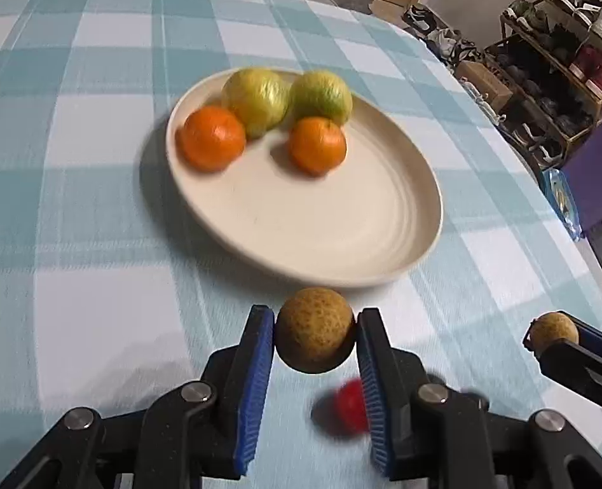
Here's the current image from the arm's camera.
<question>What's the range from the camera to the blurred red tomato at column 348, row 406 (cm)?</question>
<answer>17.0 centimetres</answer>
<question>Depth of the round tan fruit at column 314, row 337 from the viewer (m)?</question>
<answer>0.114 metres</answer>
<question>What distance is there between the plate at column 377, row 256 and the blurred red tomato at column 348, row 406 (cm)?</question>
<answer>10.5 centimetres</answer>
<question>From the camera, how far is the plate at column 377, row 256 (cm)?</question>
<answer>24.6 centimetres</answer>
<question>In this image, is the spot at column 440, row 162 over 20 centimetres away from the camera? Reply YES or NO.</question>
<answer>YES</answer>
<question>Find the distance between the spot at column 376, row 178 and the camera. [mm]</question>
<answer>293 millimetres</answer>
